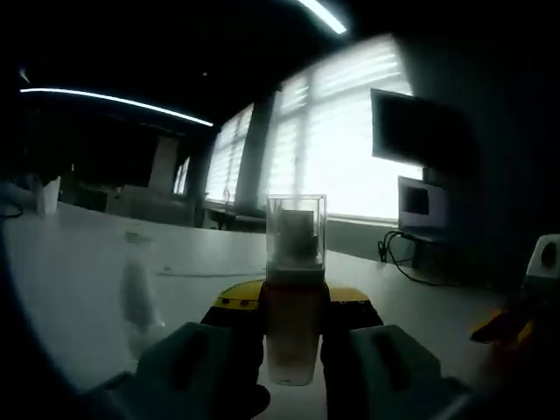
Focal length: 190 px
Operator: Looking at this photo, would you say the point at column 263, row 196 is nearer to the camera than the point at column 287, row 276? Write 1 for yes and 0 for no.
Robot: 0
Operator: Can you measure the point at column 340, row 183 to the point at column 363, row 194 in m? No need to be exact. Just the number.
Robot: 0.2
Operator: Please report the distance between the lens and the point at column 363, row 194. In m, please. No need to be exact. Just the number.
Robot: 1.2
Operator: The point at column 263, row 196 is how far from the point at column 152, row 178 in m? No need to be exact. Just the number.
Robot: 3.1
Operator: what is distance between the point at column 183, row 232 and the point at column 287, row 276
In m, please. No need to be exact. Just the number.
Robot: 0.8
